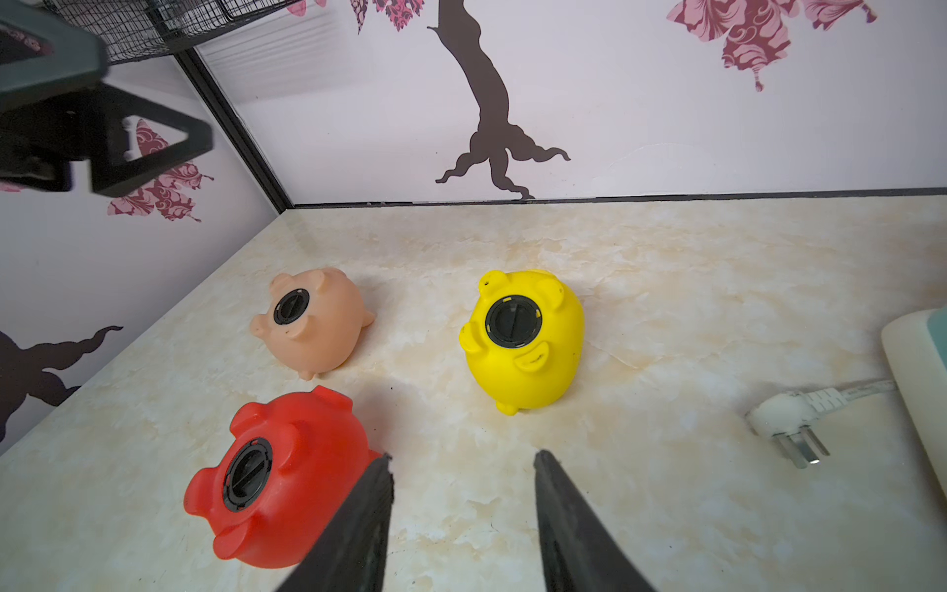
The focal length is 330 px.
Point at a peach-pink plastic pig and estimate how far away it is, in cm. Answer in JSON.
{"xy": [313, 321], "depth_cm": 34.9}
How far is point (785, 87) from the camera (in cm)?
39.6
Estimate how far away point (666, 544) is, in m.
0.23
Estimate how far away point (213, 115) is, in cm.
70.6
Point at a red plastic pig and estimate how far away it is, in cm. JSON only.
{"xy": [271, 496], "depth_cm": 22.3}
